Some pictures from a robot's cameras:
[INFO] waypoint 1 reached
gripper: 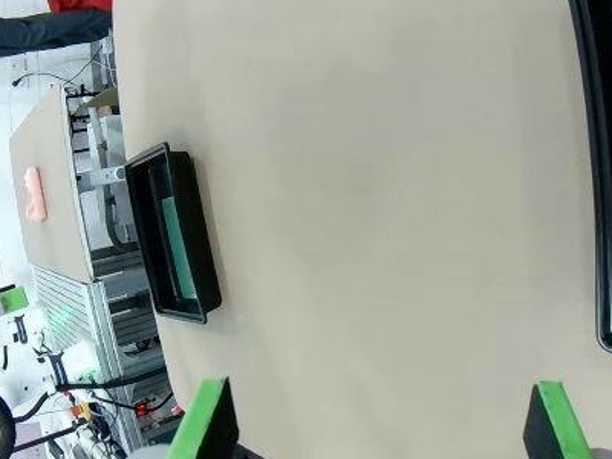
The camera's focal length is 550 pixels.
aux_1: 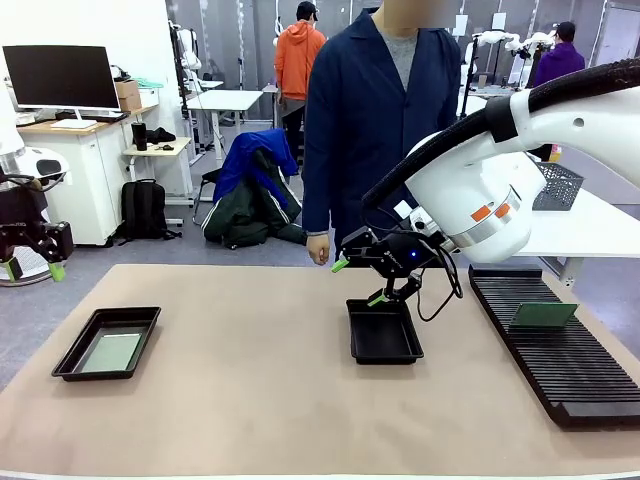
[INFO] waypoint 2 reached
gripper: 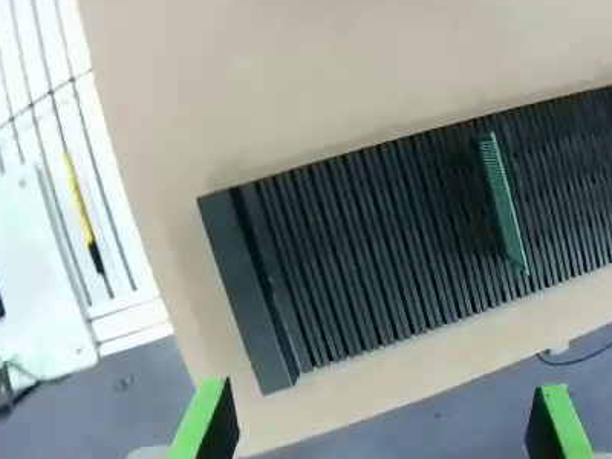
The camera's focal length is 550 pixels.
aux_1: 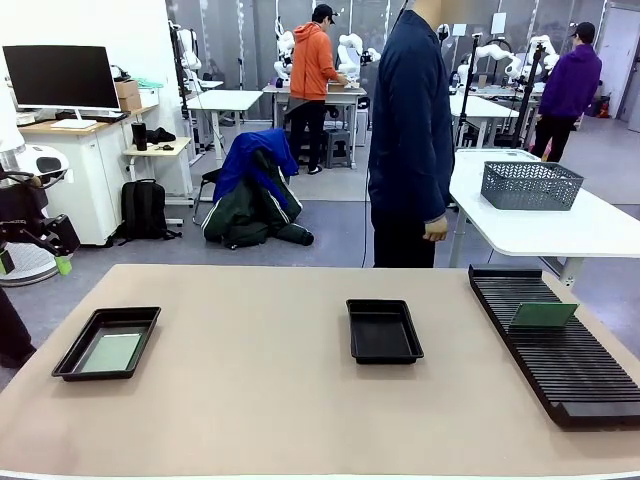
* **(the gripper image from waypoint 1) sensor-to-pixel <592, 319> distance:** 26.1 centimetres
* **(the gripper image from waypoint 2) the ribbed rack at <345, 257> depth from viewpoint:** 47.8 centimetres
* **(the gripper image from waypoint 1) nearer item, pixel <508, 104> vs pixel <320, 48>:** pixel <508, 104>
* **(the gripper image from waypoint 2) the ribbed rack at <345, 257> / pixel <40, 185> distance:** 37.9 centimetres
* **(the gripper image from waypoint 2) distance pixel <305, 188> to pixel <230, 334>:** 15.1 centimetres
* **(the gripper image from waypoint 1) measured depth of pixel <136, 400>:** 173.1 centimetres
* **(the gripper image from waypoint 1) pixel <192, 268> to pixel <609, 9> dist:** 44.3 centimetres
